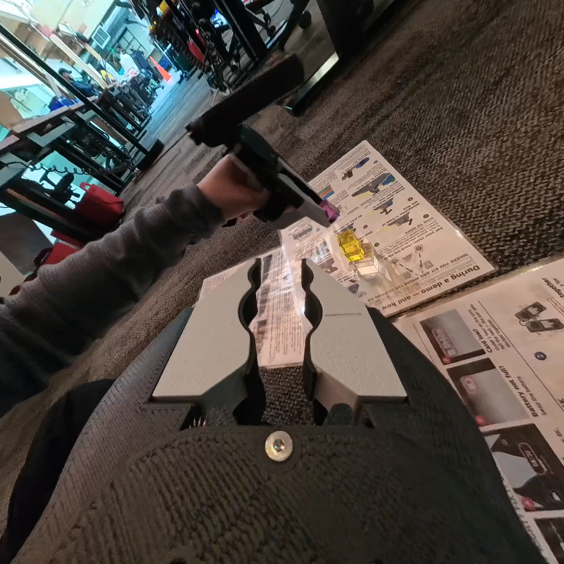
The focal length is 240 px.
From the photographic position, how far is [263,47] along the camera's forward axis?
4.868ft

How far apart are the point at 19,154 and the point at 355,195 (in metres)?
2.301

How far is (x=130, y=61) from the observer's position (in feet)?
15.384

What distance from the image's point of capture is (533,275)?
28.0cm

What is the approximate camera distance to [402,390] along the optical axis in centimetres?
6.5

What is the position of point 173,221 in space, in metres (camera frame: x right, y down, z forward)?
(-0.125, -0.069, 0.272)

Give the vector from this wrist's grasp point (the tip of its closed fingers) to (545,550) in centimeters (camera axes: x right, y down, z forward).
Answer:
(22.0, 23.8, 4.4)

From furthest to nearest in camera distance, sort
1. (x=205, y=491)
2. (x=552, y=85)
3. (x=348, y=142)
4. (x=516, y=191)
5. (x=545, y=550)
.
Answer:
(x=348, y=142), (x=552, y=85), (x=516, y=191), (x=545, y=550), (x=205, y=491)

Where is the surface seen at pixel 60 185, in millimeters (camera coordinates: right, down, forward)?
(-2832, -1229, 3024)

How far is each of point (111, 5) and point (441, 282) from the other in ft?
23.491

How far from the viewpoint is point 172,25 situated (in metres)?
3.224

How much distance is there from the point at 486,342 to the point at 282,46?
4.738 ft

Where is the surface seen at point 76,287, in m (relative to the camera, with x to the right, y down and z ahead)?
(-0.226, 0.006, 0.260)

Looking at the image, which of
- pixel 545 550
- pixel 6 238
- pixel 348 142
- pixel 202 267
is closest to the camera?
pixel 545 550

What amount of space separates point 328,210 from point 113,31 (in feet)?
23.315

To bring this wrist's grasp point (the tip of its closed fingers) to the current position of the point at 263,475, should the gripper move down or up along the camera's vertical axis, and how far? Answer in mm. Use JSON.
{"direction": "down", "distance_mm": 51}

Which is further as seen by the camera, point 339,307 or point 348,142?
point 348,142

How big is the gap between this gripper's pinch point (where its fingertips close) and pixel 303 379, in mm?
302

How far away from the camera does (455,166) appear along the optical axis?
0.405 metres

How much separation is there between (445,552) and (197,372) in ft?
0.205

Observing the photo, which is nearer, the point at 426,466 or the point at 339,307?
the point at 426,466

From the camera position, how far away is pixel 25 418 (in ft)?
3.813

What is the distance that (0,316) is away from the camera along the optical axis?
24.1cm

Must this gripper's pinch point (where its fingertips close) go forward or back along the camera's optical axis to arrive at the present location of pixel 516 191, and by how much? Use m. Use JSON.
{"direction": "forward", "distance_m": 0.179}

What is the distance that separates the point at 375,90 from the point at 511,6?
10.80 inches

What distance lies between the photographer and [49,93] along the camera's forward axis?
4.400 m

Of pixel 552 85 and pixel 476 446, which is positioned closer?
pixel 476 446
